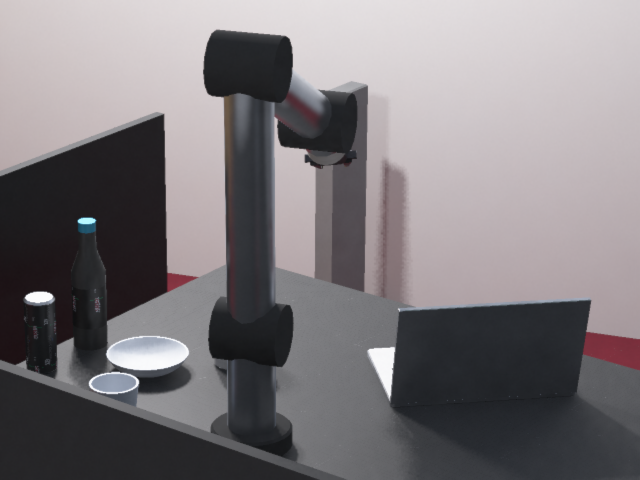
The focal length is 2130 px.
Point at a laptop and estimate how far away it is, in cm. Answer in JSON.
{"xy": [484, 352], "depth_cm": 348.3}
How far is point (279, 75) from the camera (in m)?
3.128
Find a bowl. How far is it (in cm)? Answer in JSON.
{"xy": [147, 356], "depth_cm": 369.2}
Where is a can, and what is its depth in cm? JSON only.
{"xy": [40, 332], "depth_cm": 360.0}
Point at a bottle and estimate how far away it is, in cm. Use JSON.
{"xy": [88, 291], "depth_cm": 368.7}
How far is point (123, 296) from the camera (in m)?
4.192
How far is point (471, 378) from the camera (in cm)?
351.3
